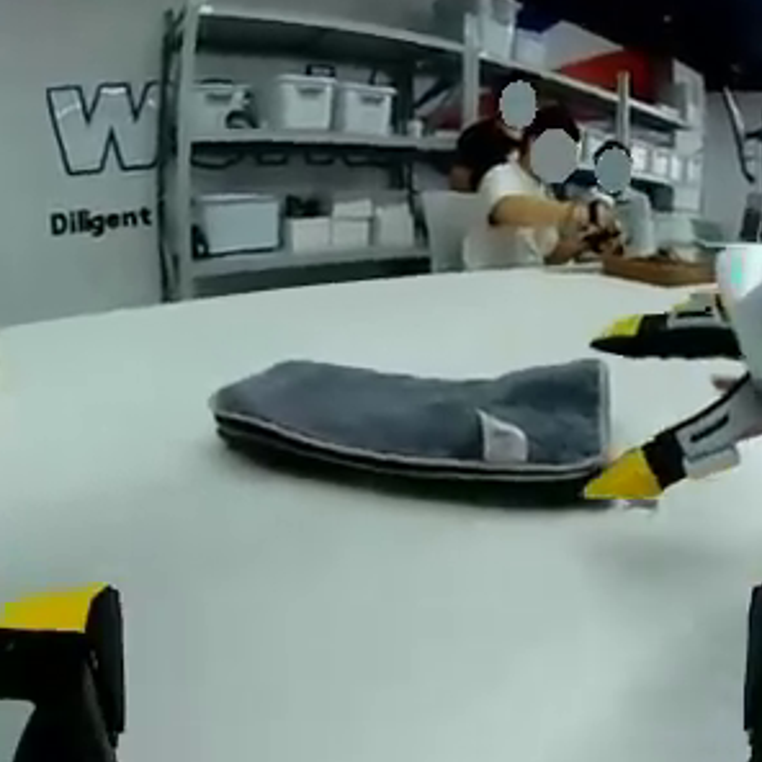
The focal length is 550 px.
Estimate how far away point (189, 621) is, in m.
0.246
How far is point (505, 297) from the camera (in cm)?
119.2
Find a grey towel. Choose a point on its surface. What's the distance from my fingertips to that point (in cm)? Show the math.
Where the fingertips would meet: at (417, 564), depth ≈ 12.4 cm
Grey towel: at (529, 426), depth ≈ 40.2 cm
Ahead = object depth − fingertip depth = 40.2 − 12.4 = 27.8 cm
Right of the fingertips ≈ 7.8 cm
Down from the fingertips ≈ 0.3 cm
Distance = √(ahead² + right² + down²) = √(27.8² + 7.8² + 0.3²) = 28.9 cm
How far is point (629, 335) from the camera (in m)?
0.371
